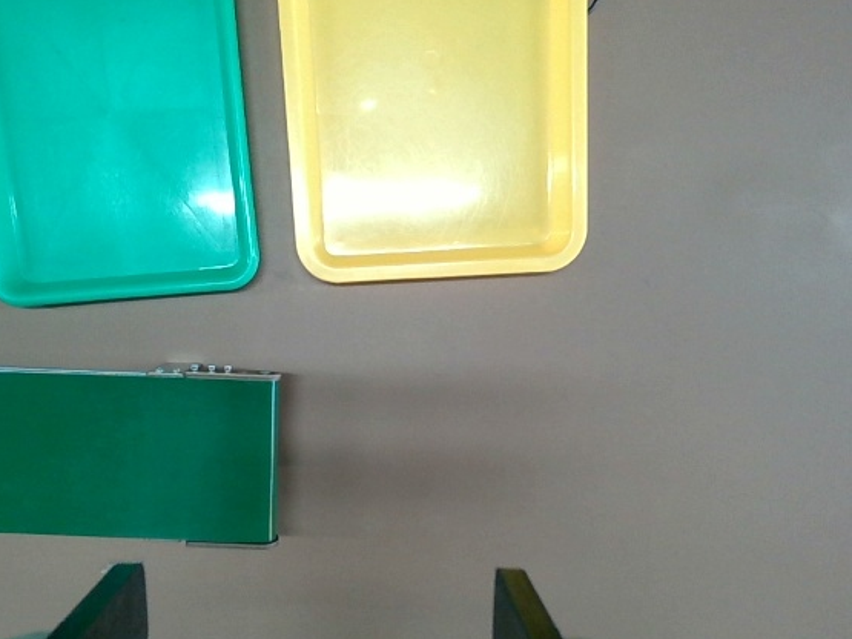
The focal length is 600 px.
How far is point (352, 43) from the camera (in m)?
0.533
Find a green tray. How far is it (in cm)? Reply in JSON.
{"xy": [103, 103], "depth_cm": 54.1}
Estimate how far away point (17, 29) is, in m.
0.531
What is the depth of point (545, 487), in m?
0.596
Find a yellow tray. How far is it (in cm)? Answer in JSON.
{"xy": [438, 106], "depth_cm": 54.2}
